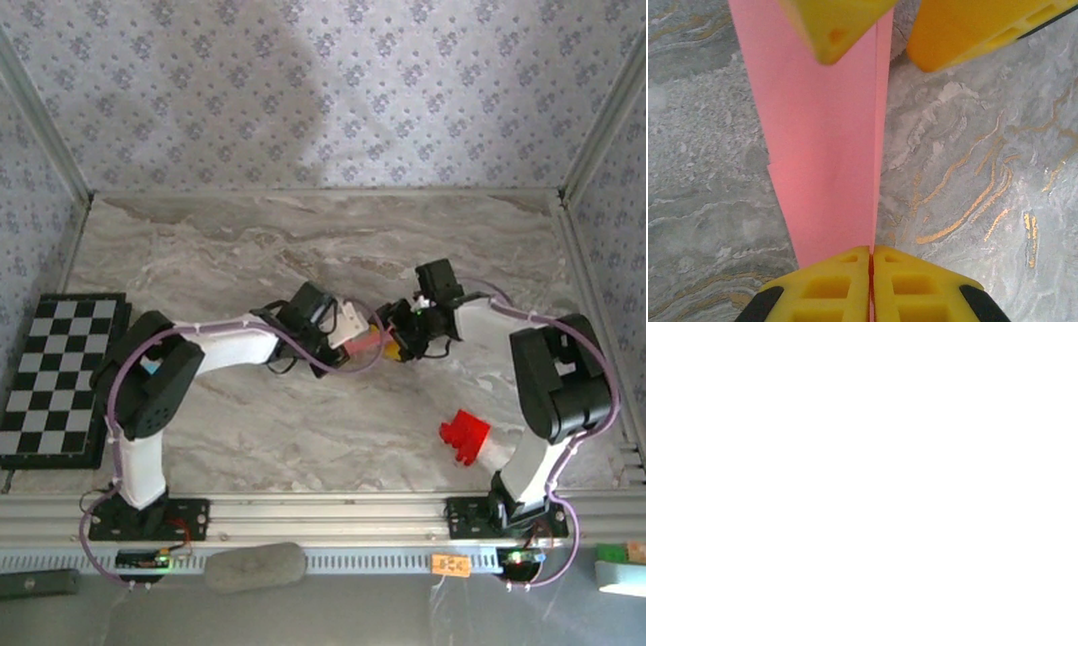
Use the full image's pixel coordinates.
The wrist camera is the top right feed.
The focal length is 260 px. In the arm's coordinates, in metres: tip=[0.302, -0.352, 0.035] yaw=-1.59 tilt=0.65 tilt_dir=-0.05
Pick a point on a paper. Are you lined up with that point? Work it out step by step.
Paper: pixel (823, 148)
Going straight down, the gripper lands at: (869, 253)
Gap right in the image ~ -0.019 m
Gap up in the image ~ 0.045 m
Image right, in the arm's axes = (cos(yaw), sin(yaw)) = (cos(-1.59), sin(-1.59)) = (-0.019, -1.000)
Image up, in the arm's axes = (-sin(yaw), cos(yaw)) = (1.000, -0.019)
Move = gap right * image right + gap up * image up = -0.019 * (-0.019, -1.000) + 0.045 * (1.000, -0.019) = (0.045, 0.018) m
Goal = tip + move = (0.302, -0.352) + (0.045, 0.018) = (0.347, -0.334) m
Length of the move = sqrt(0.045**2 + 0.018**2) = 0.048 m
Lined up (within 0.02 m)? 0.048 >= 0.02, so no
